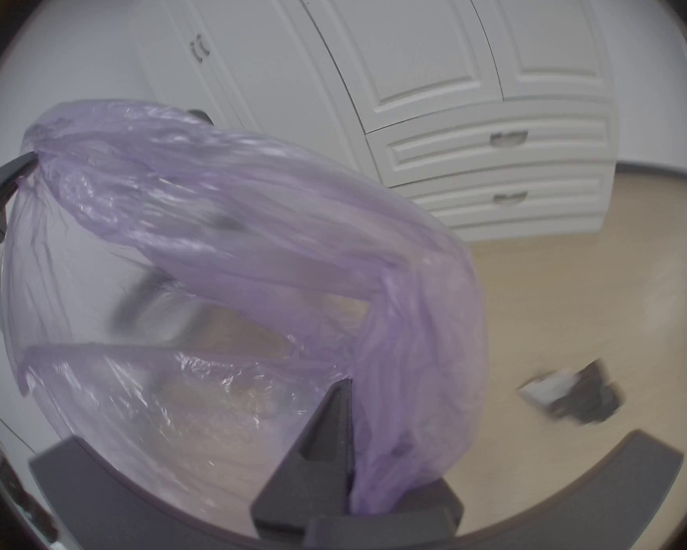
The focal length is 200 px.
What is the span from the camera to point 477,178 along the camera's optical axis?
50.3 cm

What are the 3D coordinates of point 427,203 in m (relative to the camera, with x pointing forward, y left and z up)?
(0.624, -0.276, 0.236)

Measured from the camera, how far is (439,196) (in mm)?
591

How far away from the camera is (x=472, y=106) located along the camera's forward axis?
0.375 meters

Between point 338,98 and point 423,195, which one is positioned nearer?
point 338,98

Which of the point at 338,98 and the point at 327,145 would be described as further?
the point at 327,145

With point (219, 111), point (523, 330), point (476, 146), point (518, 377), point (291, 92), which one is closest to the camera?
point (518, 377)

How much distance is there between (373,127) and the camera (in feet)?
1.669

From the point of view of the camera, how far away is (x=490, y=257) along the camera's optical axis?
57.6cm

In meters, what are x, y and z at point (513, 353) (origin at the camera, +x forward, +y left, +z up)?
(0.351, -0.377, -0.174)

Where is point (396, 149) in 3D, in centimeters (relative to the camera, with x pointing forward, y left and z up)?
(53.2, -15.4, 36.8)

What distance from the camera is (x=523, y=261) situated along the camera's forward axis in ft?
1.650

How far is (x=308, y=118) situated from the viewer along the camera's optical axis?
21.32 inches

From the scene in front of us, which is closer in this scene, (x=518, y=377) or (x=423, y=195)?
(x=518, y=377)

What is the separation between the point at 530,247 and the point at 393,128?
58.0 centimetres

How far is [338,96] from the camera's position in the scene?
47.1cm

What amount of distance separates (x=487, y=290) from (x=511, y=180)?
0.341 metres

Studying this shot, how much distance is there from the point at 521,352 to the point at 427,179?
0.534 meters

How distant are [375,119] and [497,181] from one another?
401mm

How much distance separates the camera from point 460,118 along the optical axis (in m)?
0.408

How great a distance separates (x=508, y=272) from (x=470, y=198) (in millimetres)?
259

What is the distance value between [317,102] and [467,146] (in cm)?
45.3

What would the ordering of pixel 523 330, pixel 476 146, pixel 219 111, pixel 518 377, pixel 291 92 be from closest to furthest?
1. pixel 518 377
2. pixel 523 330
3. pixel 476 146
4. pixel 291 92
5. pixel 219 111
